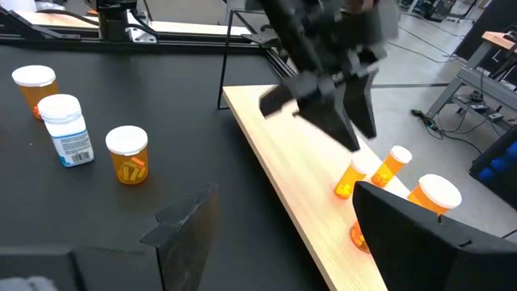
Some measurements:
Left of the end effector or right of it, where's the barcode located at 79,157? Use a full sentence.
Compared with the jaws, the barcode located at 79,157 is off to the left.
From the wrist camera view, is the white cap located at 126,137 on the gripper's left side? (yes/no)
yes
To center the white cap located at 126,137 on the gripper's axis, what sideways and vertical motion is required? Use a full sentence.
The alignment correction needed for the white cap located at 126,137 in gripper coordinates is 6.7 inches to the left and 1.7 inches down.
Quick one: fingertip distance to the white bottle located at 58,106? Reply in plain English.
Distance from the fingertips to the white bottle located at 58,106: 12.4 inches.
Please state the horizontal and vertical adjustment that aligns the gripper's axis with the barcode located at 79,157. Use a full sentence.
In the gripper frame, pointing the fingers straight at the barcode located at 79,157 calls for a shift of 9.6 inches to the left and 3.0 inches down.
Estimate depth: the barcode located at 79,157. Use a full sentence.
Seen from the camera, the barcode located at 79,157 lies at a depth of 13.3 inches.
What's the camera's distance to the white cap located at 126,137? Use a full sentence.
Seen from the camera, the white cap located at 126,137 lies at a depth of 12.3 inches.
